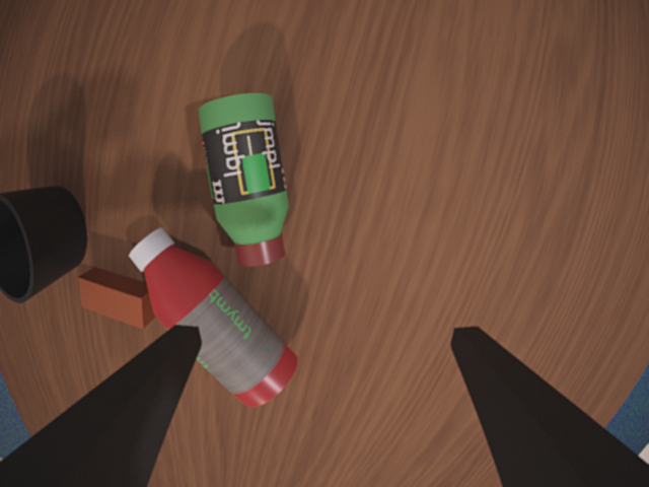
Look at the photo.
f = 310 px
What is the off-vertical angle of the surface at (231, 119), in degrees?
83°.
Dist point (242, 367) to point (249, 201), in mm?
101 millimetres.
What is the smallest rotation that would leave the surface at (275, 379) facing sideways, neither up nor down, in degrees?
50°.
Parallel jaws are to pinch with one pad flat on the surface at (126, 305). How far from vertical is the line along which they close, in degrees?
0°.
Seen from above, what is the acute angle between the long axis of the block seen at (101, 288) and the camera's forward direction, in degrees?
79°.
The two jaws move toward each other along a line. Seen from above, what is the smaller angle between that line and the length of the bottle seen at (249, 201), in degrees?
82°.
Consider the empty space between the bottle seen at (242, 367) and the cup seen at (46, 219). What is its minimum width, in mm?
69 millimetres.
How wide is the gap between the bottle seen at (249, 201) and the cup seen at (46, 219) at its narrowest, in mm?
133 millimetres.
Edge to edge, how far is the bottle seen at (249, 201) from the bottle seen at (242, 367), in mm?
16 millimetres.
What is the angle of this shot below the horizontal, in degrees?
74°.
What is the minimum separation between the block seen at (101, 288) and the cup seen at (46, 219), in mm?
13 millimetres.
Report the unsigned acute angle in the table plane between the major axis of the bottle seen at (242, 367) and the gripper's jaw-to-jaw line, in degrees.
53°.
